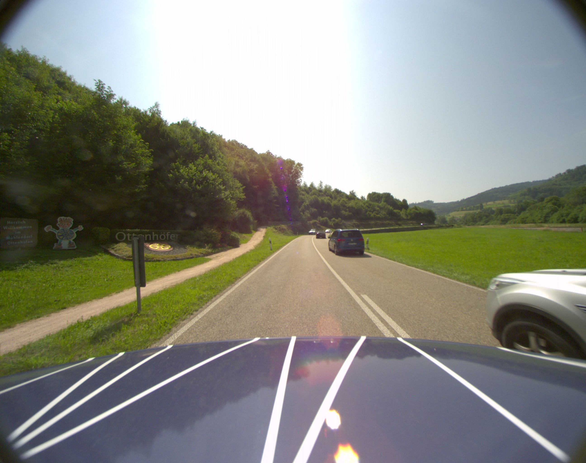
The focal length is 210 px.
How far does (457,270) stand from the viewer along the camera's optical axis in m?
9.26

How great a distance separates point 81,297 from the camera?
6.29 metres

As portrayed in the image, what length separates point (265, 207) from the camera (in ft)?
210

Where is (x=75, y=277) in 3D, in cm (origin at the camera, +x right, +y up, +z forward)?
(-855, -173, 806)

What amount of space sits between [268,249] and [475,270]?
42.5ft

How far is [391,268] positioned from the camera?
8801mm

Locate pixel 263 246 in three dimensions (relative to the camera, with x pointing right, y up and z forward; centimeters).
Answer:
(-317, -127, 2136)

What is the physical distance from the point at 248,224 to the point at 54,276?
93.1 ft

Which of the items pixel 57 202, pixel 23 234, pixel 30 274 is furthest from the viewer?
pixel 57 202

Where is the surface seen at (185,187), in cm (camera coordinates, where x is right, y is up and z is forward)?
(-990, 426, 1880)

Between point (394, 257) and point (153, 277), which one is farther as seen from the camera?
point (394, 257)

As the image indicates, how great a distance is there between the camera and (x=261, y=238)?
29.1 meters

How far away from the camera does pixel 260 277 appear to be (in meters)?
7.65

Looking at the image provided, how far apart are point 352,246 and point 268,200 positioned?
47.6 meters

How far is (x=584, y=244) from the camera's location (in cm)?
1756

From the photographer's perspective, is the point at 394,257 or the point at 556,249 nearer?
the point at 394,257

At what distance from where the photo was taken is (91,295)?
648 centimetres

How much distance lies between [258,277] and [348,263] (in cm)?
474

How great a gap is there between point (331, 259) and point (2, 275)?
13.5 metres

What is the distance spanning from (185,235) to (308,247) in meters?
10.6

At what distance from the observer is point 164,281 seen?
26.1ft

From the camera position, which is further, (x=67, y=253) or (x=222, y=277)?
(x=67, y=253)

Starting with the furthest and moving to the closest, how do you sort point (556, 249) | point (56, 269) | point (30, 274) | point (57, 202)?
1. point (556, 249)
2. point (57, 202)
3. point (56, 269)
4. point (30, 274)
